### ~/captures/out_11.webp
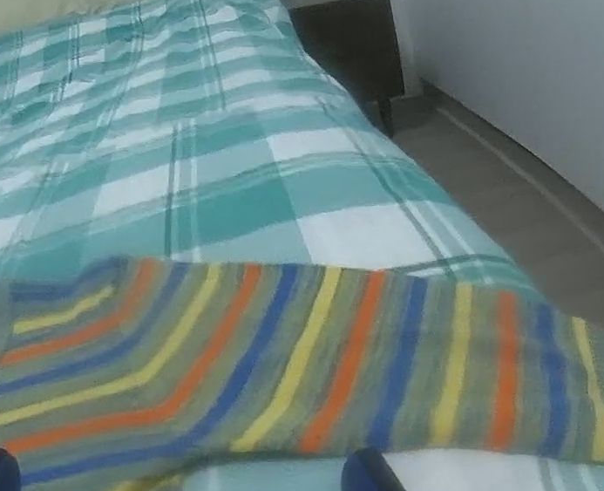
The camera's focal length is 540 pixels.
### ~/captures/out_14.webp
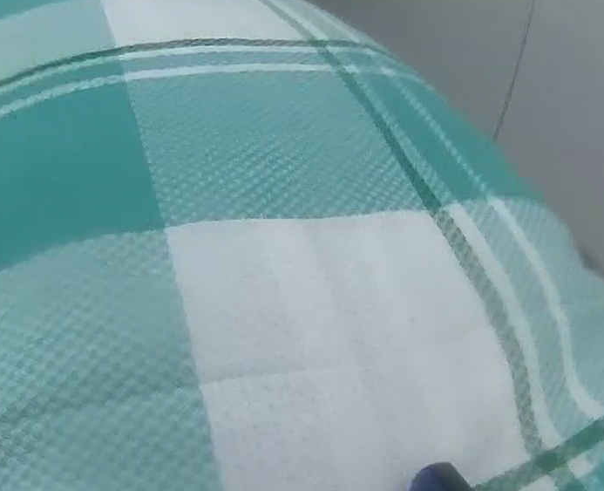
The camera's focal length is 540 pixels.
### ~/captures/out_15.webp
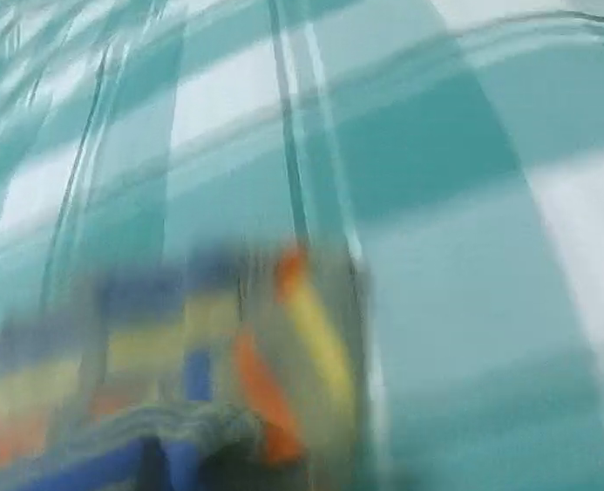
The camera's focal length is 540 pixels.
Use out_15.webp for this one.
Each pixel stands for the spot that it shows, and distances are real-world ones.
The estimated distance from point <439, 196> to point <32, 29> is 74.9 centimetres.
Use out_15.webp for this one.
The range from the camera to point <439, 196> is 20.5 centimetres.
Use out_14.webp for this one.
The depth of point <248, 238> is 13.2 centimetres.
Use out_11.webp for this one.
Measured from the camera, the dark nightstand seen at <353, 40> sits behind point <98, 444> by 121.2 centimetres.
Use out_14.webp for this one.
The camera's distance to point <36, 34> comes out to 21.1 centimetres.
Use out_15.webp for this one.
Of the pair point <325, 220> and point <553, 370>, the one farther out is point <325, 220>.
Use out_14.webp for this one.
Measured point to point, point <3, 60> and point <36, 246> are 12.2 centimetres apart.
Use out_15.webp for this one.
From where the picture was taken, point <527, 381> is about 15.5 centimetres away.
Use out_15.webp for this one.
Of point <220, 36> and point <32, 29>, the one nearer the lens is point <220, 36>.
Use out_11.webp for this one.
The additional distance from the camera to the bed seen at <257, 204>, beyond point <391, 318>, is 12.5 centimetres.
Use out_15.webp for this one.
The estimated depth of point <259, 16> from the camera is 35.7 centimetres.
